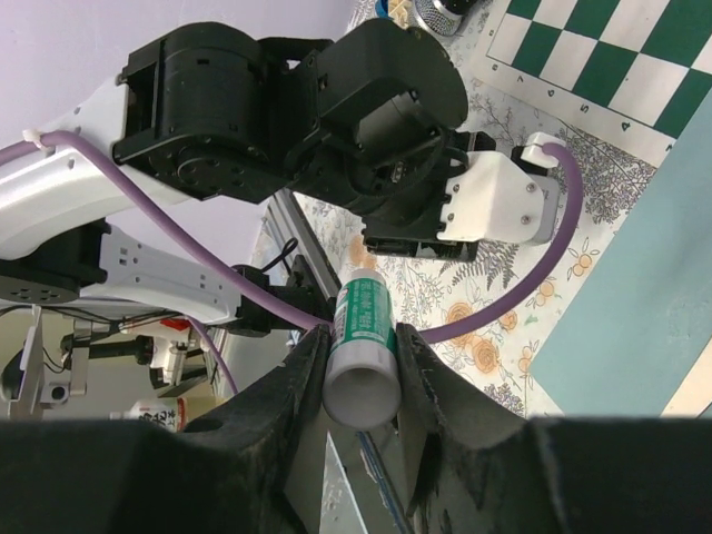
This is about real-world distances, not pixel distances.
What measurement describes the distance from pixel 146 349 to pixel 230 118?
4.957ft

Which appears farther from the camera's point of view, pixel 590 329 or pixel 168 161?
pixel 590 329

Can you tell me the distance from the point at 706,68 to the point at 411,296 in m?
0.307

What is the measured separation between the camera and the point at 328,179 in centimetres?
28.7

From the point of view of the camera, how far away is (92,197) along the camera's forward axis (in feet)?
0.942

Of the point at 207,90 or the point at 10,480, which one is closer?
the point at 10,480

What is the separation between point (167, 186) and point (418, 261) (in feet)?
0.936

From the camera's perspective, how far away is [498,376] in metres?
0.384

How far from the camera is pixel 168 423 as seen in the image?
37.98 inches

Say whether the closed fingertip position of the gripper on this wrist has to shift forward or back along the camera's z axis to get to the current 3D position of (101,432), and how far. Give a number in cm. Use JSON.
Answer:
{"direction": "back", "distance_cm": 11.6}

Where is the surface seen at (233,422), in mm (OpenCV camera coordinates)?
(-19, 24, 73)

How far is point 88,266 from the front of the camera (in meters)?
0.413

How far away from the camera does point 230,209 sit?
3.001ft

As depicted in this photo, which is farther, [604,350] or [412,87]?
[604,350]

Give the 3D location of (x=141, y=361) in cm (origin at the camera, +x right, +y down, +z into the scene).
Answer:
(-68.4, 30.1, 154.5)

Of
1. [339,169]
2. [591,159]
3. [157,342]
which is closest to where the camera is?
[339,169]

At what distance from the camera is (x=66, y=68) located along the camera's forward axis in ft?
2.248

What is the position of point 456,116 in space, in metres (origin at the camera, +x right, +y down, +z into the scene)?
(0.051, -0.076, 0.243)

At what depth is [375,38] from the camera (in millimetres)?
222

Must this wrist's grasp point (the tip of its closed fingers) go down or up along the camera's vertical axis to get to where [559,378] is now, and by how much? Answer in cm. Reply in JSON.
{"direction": "down", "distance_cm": 5.9}

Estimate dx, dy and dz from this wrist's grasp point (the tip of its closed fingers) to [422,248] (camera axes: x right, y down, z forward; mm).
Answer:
(48, -34, 218)

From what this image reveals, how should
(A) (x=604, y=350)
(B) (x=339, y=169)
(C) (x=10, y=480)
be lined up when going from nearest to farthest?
(C) (x=10, y=480) < (B) (x=339, y=169) < (A) (x=604, y=350)

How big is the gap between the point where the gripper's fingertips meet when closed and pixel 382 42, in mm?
142

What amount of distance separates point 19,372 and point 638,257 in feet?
2.939

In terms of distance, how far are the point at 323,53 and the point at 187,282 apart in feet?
1.122

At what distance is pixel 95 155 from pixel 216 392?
3.318ft

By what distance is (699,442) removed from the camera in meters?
0.031
